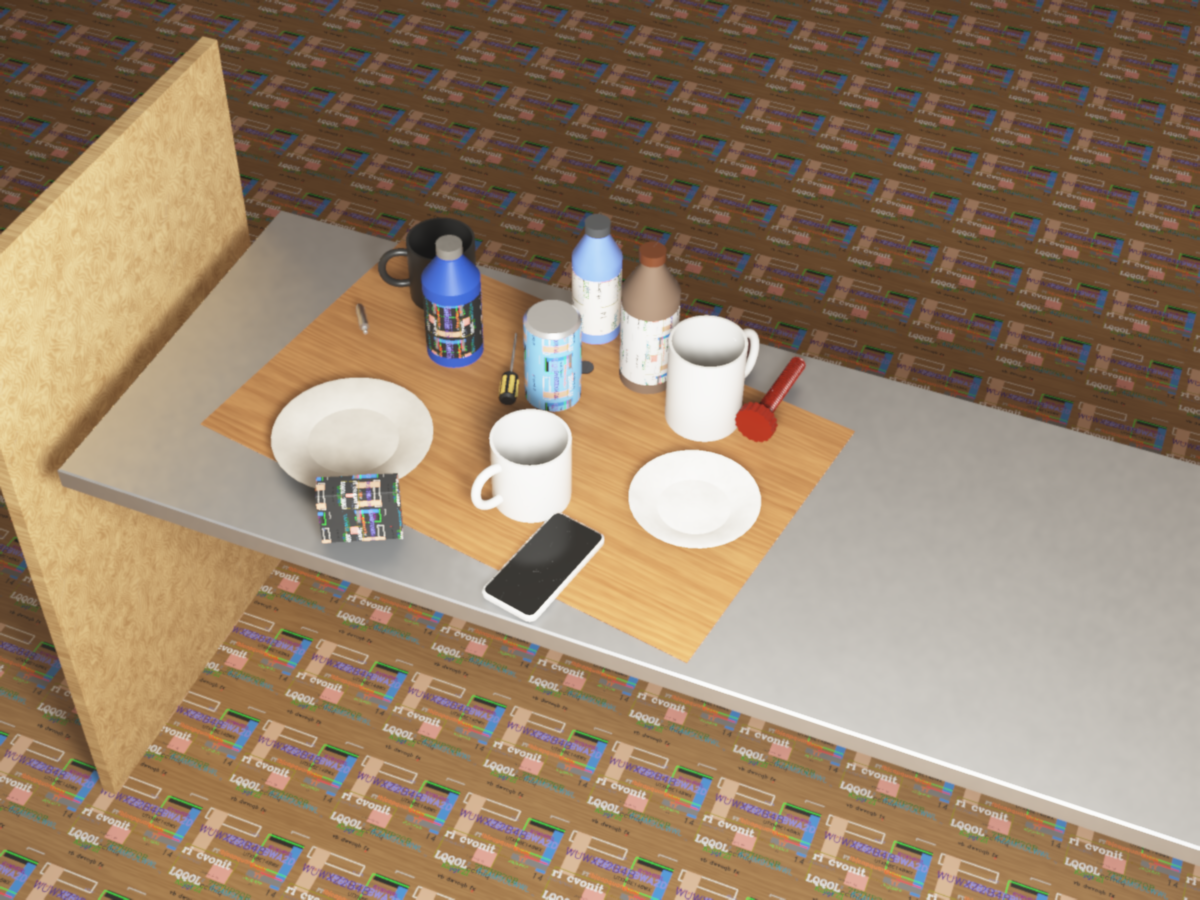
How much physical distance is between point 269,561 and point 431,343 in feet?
2.58

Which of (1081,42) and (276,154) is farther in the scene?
(1081,42)

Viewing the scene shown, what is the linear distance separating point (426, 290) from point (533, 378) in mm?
161

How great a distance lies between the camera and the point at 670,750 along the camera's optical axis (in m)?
2.54

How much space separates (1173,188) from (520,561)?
6.921 feet

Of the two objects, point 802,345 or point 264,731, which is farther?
point 802,345

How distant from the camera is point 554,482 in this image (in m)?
1.90

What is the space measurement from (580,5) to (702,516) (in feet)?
7.38

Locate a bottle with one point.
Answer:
(648, 321)

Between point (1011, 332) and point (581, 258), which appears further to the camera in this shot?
point (1011, 332)

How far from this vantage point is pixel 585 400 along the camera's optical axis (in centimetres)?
206.3

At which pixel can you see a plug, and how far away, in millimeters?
(362,318), 2139 millimeters

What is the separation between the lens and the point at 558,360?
198.5 centimetres

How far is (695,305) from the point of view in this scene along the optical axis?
10.550 feet

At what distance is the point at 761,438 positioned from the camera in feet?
6.59

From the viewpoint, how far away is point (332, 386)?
6.735 feet

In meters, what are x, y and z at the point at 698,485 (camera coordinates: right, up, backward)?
(0.110, -0.040, -1.965)

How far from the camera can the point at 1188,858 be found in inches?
65.84

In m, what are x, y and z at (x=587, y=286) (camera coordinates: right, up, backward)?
(-0.015, 0.192, -2.067)
